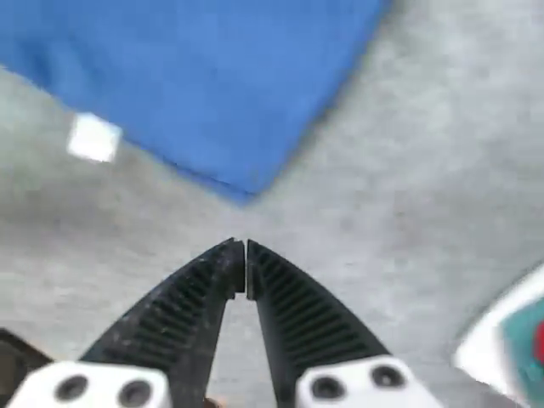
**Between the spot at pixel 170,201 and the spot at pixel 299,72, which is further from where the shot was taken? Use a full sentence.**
Of the two, the spot at pixel 299,72 and the spot at pixel 170,201, the farther is the spot at pixel 170,201.

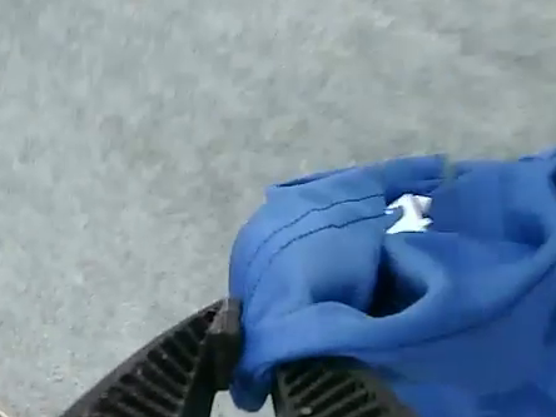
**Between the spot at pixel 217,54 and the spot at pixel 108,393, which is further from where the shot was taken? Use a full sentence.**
Of the two, the spot at pixel 108,393 and the spot at pixel 217,54, the farther is the spot at pixel 217,54.

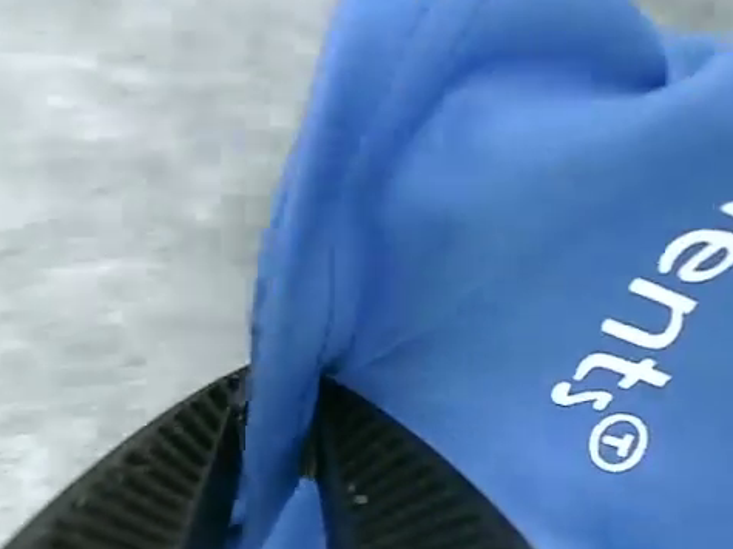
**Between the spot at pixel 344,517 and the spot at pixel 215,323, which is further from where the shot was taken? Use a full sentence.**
Of the two, the spot at pixel 215,323 and the spot at pixel 344,517, the farther is the spot at pixel 215,323.

